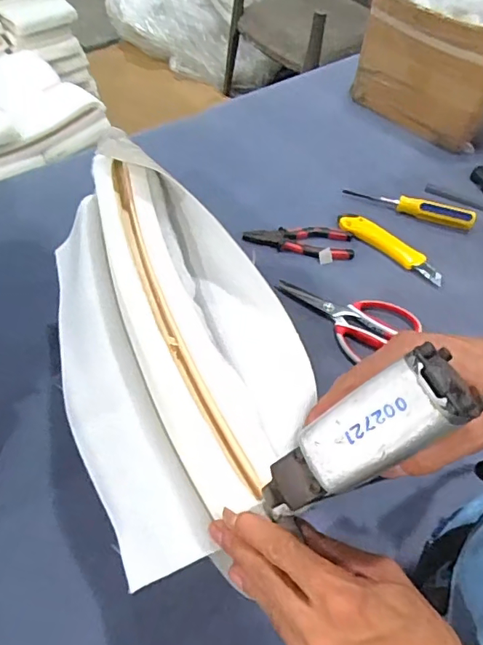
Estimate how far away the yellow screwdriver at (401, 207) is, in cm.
75.9
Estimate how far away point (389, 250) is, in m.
0.714
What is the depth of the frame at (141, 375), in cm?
40.7
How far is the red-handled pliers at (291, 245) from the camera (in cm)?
71.3
